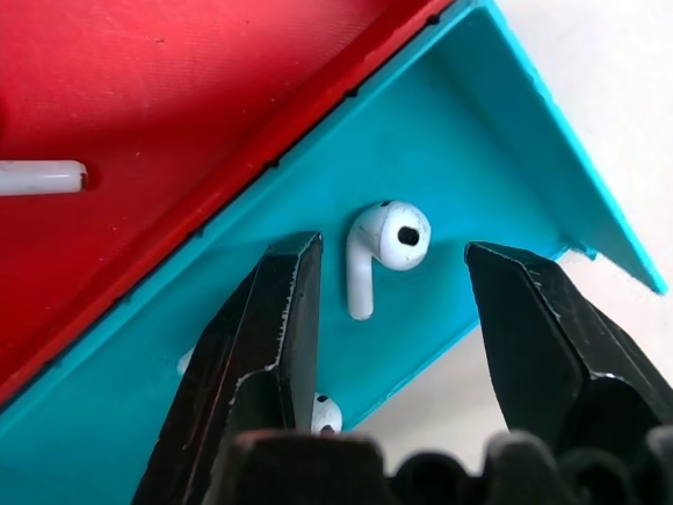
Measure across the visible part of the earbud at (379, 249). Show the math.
True size ≈ 2.4 cm
Edge pixels: (346, 284), (418, 209)
Apparent size = √((418 − 346)² + (284 − 209)²) = 104 px
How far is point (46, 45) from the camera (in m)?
0.082
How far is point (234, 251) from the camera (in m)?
0.100
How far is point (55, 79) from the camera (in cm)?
8.5
